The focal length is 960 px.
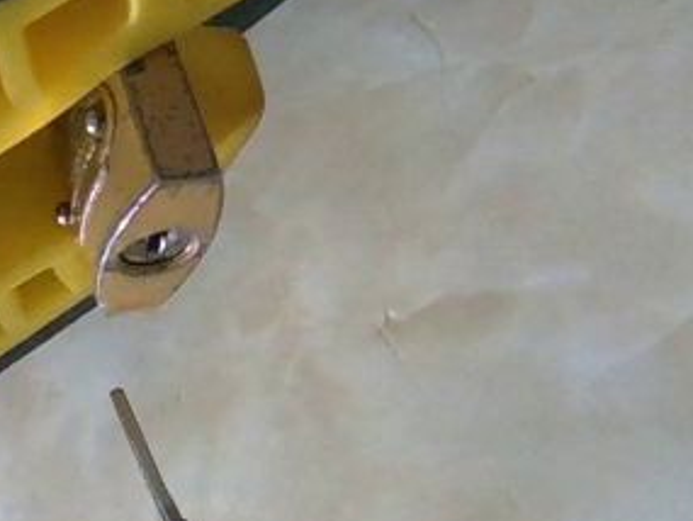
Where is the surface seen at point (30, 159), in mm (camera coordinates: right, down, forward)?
(-41, -13, 119)

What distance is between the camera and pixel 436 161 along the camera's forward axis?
0.451ft

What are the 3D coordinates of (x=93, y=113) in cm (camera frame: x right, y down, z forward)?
(-2.8, -1.6, 10.2)

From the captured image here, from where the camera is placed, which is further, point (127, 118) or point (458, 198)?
point (458, 198)

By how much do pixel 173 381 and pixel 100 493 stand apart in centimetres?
2.5

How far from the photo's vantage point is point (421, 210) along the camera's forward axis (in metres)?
0.136

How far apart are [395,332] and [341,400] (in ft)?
0.040

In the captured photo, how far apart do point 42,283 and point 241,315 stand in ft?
0.126

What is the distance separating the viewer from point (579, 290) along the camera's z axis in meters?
0.116

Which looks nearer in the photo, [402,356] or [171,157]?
[171,157]

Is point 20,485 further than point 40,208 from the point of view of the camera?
Yes

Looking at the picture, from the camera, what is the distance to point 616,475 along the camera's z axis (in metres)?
0.105

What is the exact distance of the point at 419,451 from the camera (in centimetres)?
12.3

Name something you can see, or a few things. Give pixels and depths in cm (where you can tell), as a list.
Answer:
- key [159, 480]
- small brass padlock [149, 183]: 9.4 cm

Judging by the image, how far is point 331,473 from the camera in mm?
131

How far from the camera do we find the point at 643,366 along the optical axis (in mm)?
107

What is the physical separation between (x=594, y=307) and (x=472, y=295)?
0.056 ft

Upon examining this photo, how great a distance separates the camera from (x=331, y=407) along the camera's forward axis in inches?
5.33
